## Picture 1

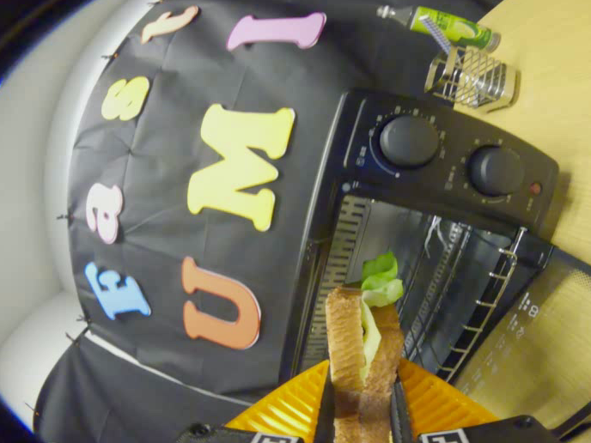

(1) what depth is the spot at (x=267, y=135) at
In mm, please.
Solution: 740 mm
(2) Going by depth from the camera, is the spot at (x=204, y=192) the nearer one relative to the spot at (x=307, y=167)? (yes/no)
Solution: no
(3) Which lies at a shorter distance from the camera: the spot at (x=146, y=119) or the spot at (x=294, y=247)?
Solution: the spot at (x=294, y=247)
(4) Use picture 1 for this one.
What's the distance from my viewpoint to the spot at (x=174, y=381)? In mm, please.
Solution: 962 mm
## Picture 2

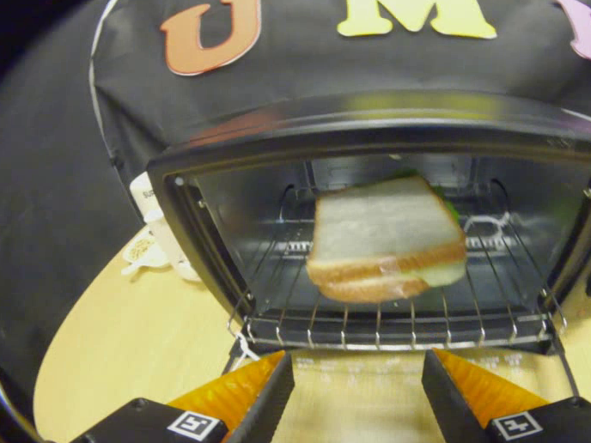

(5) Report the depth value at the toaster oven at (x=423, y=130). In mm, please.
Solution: 104 mm
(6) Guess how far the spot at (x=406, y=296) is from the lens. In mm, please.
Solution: 161 mm
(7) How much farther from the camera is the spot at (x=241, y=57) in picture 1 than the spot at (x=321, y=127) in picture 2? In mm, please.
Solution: 611 mm
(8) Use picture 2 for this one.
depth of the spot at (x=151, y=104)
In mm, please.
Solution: 669 mm
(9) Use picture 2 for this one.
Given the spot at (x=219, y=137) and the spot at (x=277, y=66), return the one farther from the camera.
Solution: the spot at (x=277, y=66)
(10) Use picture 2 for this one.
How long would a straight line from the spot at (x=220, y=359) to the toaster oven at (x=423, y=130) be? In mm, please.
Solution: 280 mm
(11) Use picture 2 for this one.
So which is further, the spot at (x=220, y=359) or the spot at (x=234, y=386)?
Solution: the spot at (x=220, y=359)
